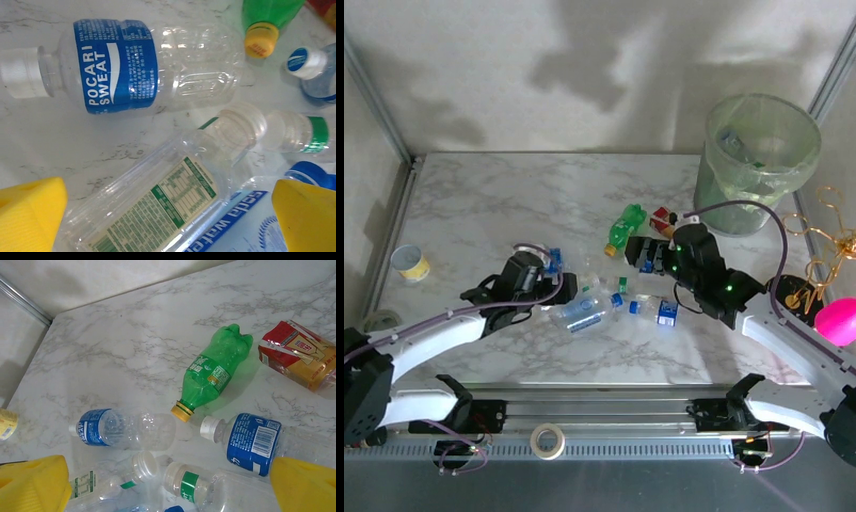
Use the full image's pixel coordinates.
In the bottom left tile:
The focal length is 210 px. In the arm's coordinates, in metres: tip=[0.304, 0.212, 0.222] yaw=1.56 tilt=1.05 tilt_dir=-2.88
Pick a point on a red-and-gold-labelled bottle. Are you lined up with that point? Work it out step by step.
Red-and-gold-labelled bottle: at (299, 354)
Where the gripper would land, going straight down: (238, 496)
Gap right in the image ~ 0.101 m
Gap up in the image ~ 0.146 m
Image right, in the arm's axes = (cos(yaw), sin(yaw)) = (cos(1.56), sin(1.56)) = (0.011, 1.000)
Image up, in the arm's axes = (-sin(yaw), cos(yaw)) = (-1.000, 0.011)
Move = gap right * image right + gap up * image up = 0.101 * (0.011, 1.000) + 0.146 * (-1.000, 0.011) = (-0.145, 0.103) m
Target = tip + move = (0.304, 0.212) + (-0.145, 0.103) = (0.159, 0.315) m
Length of the move = sqrt((-0.145)**2 + 0.103**2) = 0.178 m
Lined up (within 0.02 m)? 0.178 >= 0.02, so no
